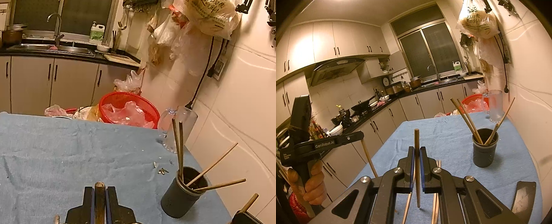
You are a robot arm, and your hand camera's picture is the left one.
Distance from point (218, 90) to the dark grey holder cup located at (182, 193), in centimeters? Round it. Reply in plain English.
It's about 52 centimeters.
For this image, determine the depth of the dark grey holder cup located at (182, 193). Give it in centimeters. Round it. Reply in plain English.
Depth: 36 centimeters.
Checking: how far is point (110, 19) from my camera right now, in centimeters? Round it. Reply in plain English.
About 189 centimeters.
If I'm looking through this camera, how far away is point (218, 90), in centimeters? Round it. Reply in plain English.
Roughly 74 centimeters.
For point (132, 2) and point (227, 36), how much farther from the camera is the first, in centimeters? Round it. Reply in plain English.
I'd say 94 centimeters.
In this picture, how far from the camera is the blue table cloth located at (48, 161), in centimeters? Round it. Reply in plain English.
The camera is 41 centimeters from the blue table cloth located at (48, 161).
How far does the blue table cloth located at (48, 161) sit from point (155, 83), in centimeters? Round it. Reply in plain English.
Just about 99 centimeters.
